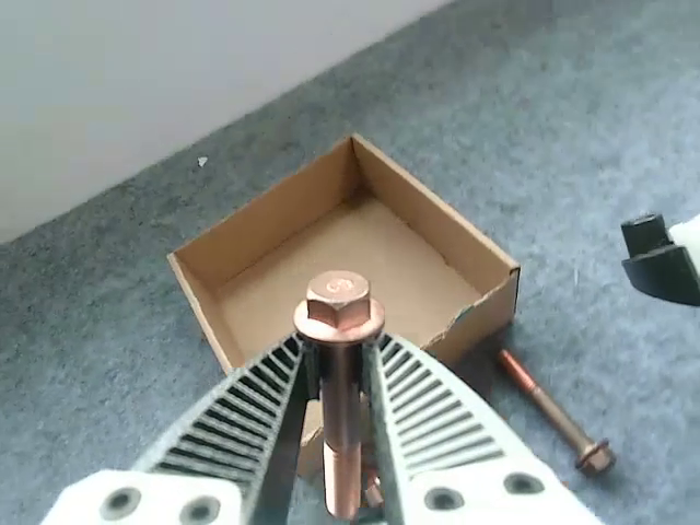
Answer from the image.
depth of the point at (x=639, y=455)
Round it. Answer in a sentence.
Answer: It's 24 centimeters away.
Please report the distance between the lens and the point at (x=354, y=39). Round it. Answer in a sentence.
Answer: It's about 48 centimeters away.
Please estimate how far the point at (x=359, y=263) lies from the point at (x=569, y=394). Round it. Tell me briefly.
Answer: Just about 15 centimeters.
